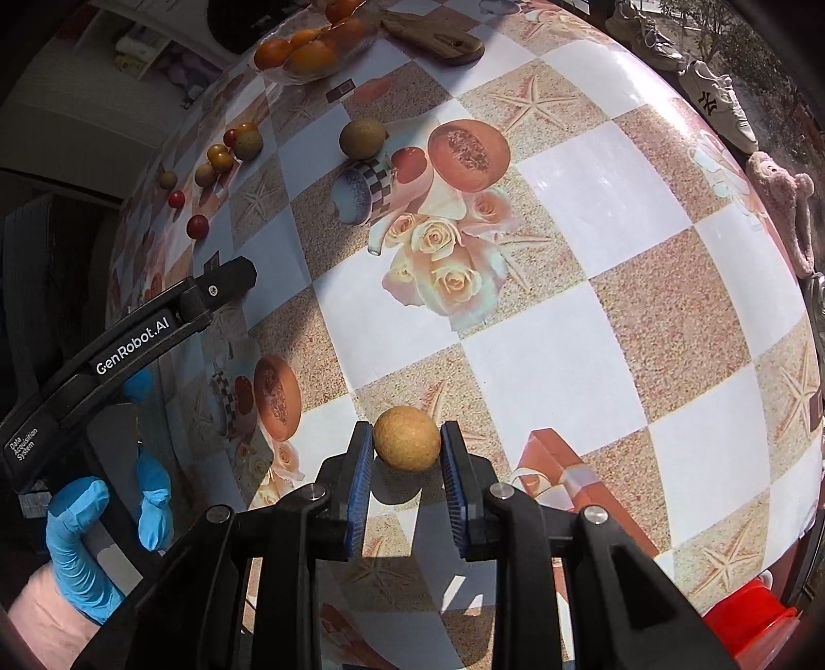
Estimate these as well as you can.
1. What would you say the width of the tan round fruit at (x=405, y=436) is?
24 mm
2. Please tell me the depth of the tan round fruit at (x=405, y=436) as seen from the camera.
107 mm
